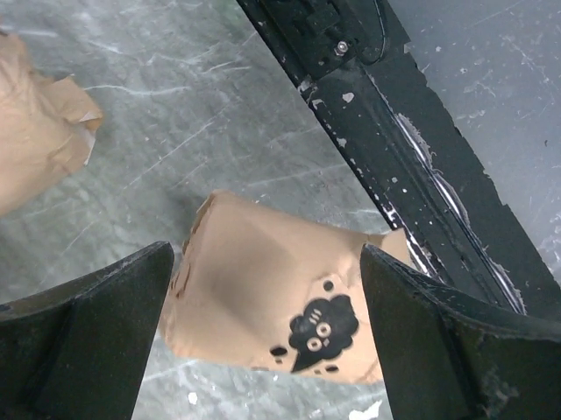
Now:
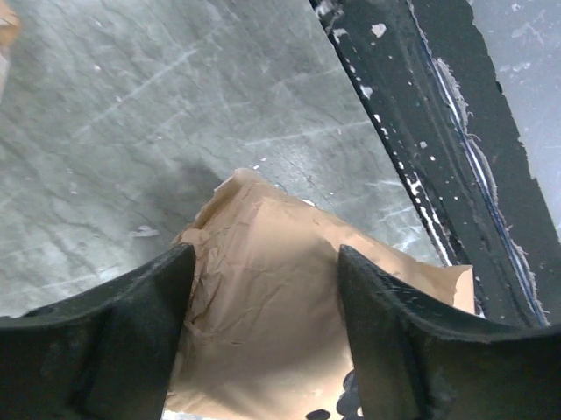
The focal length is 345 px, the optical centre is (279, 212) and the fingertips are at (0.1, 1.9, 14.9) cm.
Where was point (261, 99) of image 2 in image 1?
[259, 152]
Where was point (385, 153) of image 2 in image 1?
[361, 188]
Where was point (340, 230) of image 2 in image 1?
[292, 224]
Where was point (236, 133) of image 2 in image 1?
[241, 177]
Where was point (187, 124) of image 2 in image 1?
[206, 173]
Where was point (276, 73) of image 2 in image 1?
[270, 134]
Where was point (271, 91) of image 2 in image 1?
[266, 146]
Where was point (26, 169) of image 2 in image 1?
[100, 206]
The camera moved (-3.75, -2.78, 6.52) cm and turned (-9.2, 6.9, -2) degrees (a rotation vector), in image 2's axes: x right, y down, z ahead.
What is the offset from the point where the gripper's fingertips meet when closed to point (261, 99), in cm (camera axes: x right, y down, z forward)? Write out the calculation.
Same point in image 1: (259, 152)
Lens distortion: small
Without the rotation = (259, 152) rotated by (9.2, -6.9, 2) degrees = (218, 90)
Disparity in x = 218 - 261 = -43 px
Pixels from centre = 218 - 279 = -61 px
Depth = (focal length × move right - pixels from centre × move ahead) / disparity = (345 × (-3.75) - (-61) × 6.52) / (-43) = (-1293.75 - (-397.72)) / (-43) = -896.03 / (-43) = 20.8 cm
Right of the camera = (x - centre x) × depth / focal length = (261 - 279) × 20.8 / 345 = -1.1 cm
Down from the camera = (y - centre y) × depth / focal length = (99 - 212) × 20.8 / 345 = -6.8 cm
Offset = (right, down, depth) - fingertips = (-1.1, -6.8, 20.8) - (0.1, 1.9, 14.9) = (-1.2, -8.7, 5.9) cm
Between the fingers? no
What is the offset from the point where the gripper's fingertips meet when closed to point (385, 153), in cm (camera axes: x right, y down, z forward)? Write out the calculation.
Same point in image 1: (361, 188)
Lens distortion: small
Without the rotation = (361, 188) rotated by (9.2, -6.9, 2) degrees = (321, 134)
Disparity in x = 321 - 385 = -64 px
Pixels from centre = 321 - 279 = 42 px
Depth = (focal length × move right - pixels from centre × move ahead) / disparity = (345 × (-3.75) - 42 × 6.52) / (-64) = (-1293.75 - 273.84) / (-64) = -1567.59 / (-64) = 24.5 cm
Right of the camera = (x - centre x) × depth / focal length = (385 - 279) × 24.5 / 345 = 7.5 cm
Down from the camera = (y - centre y) × depth / focal length = (153 - 212) × 24.5 / 345 = -4.2 cm
Offset = (right, down, depth) - fingertips = (7.5, -4.2, 24.5) - (0.1, 1.9, 14.9) = (7.4, -6.1, 9.6) cm
Between the fingers? no
